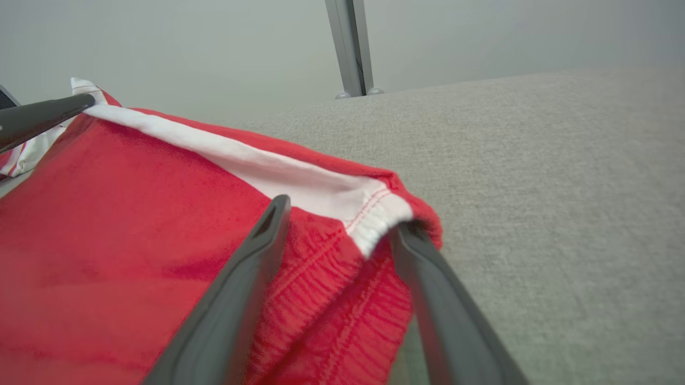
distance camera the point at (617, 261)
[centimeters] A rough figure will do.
about 10 centimeters
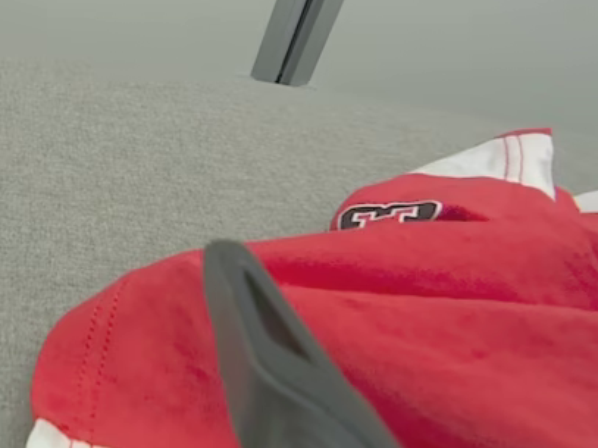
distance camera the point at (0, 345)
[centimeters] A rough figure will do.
about 20 centimeters
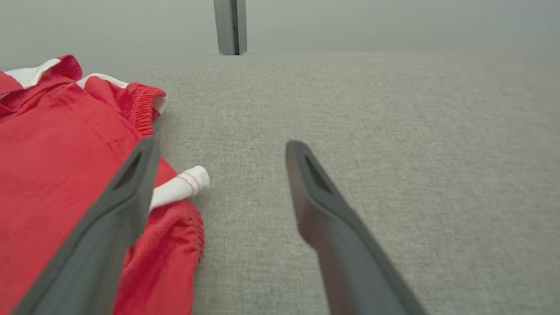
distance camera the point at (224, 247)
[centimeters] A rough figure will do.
about 18 centimeters
